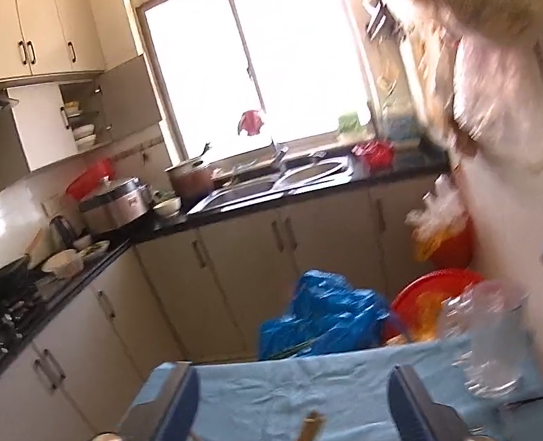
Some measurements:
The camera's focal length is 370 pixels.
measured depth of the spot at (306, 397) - 0.5 m
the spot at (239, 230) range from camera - 1.5 m
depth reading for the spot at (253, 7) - 1.8 m
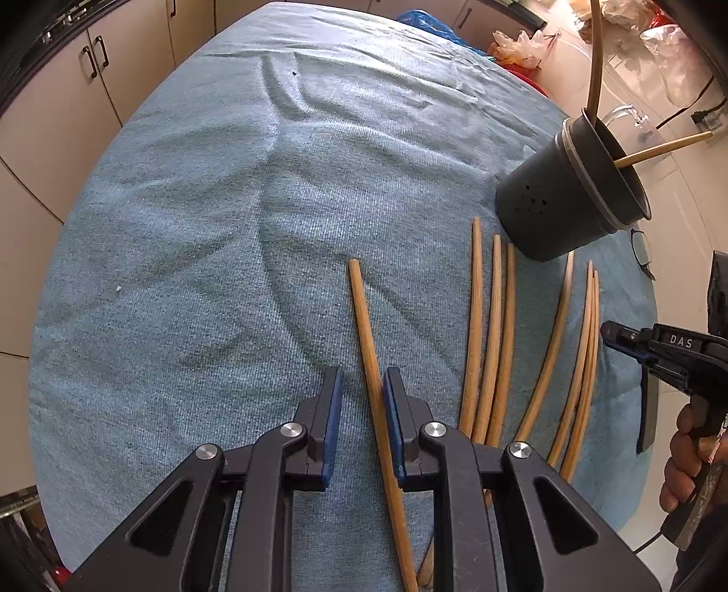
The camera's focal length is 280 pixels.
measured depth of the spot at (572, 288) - 0.2 m
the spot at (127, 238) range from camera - 0.1 m
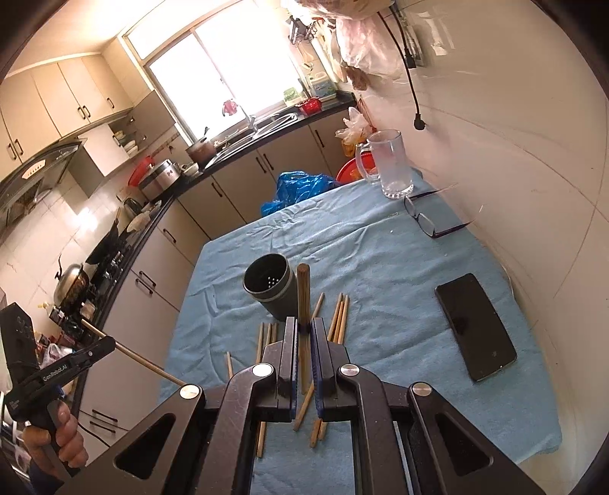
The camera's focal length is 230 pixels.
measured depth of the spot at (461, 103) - 0.3 m
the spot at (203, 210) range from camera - 1.6 m
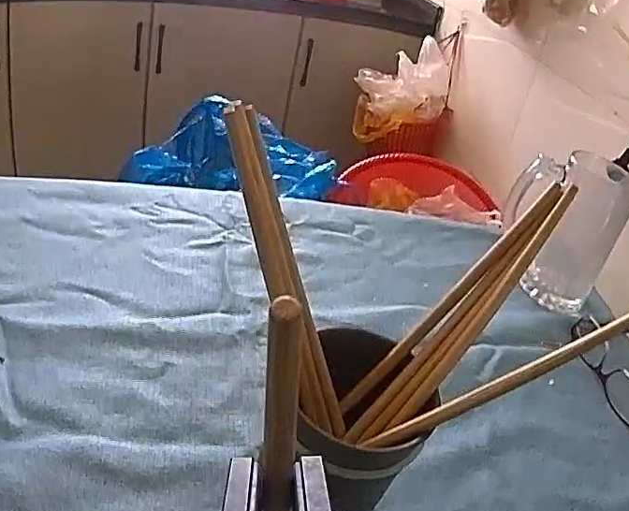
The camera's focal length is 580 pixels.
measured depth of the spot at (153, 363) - 0.4 m
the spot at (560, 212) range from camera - 0.3 m
